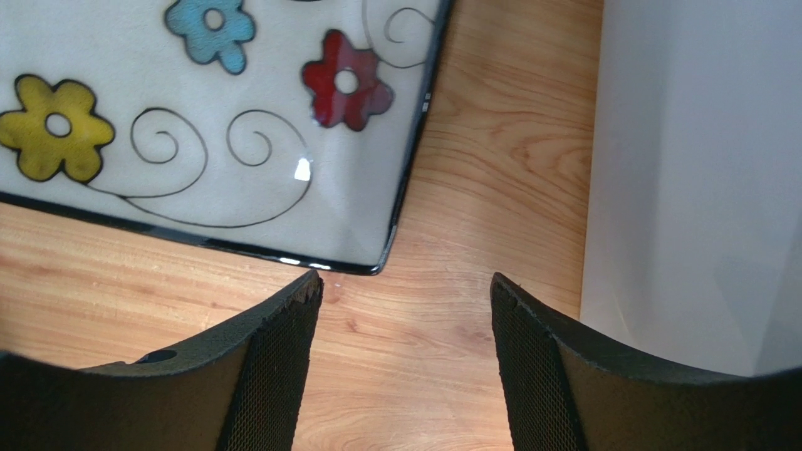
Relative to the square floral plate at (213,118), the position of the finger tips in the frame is lower.
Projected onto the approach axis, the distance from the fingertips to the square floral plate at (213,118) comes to 6.7 centimeters.
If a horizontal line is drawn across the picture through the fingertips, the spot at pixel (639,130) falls above it.
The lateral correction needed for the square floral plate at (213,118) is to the left.
